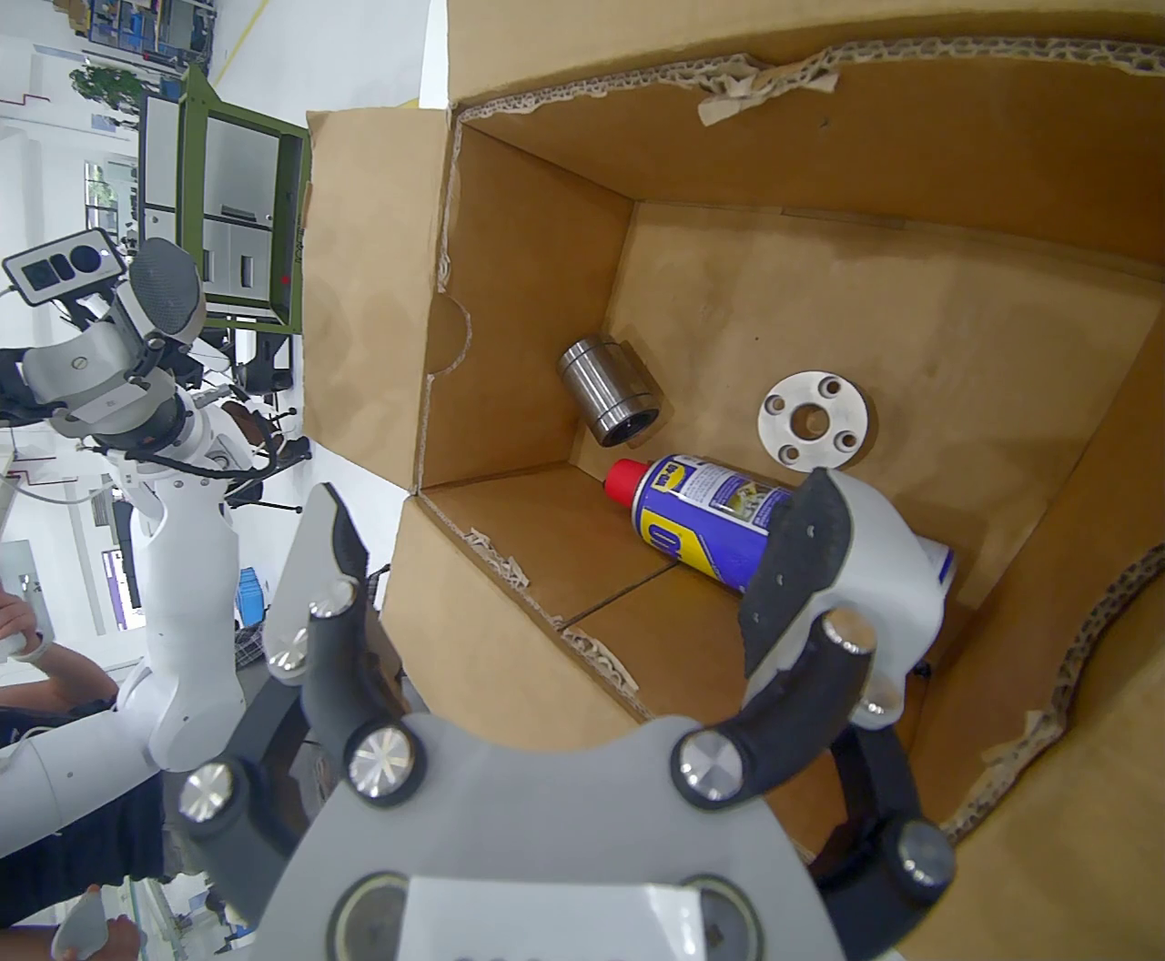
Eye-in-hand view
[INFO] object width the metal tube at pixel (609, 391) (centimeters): 4.9
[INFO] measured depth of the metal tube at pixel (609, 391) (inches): 12.3
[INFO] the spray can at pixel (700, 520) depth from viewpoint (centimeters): 24.9
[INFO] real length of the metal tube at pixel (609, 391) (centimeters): 8.3
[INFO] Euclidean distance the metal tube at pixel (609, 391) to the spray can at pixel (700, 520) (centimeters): 11.6
